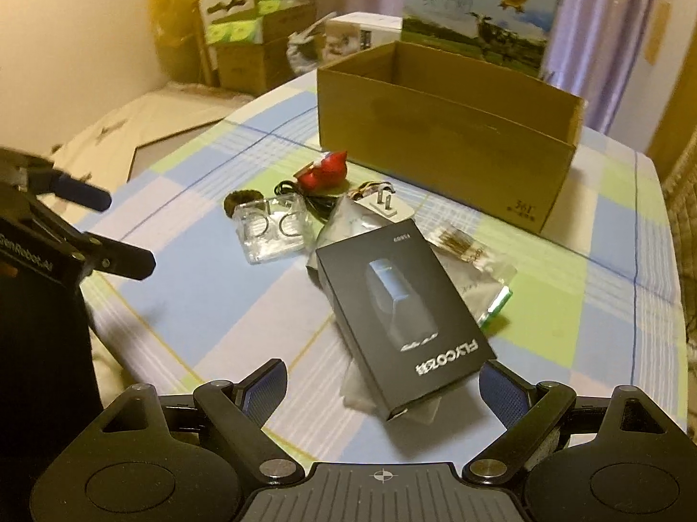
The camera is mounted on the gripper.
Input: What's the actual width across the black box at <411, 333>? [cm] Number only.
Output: 8
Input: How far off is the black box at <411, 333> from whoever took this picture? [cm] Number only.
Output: 23
